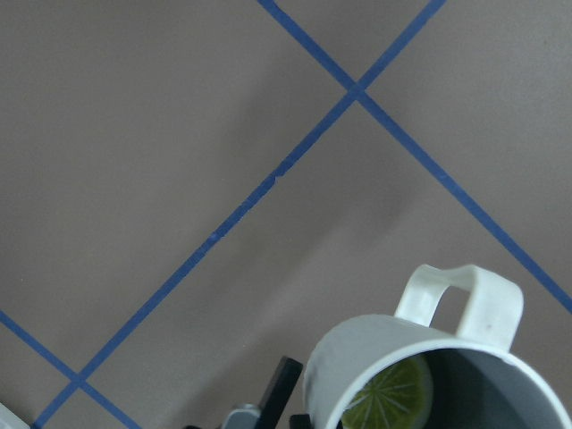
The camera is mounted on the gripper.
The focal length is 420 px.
Are the camera and point (405, 150) separated by more than 0.6 metres?
=> no
So how far away from us is point (150, 389) in this picture? Roughly is fine.
=> 0.42 metres
For this image, determine the depth of point (373, 397). Roughly is fine.
=> 0.21 metres
What is the depth value of point (532, 217)? Roughly is fine.
=> 0.37 metres
Range to point (118, 386)? Roughly is fine.
=> 0.42 metres
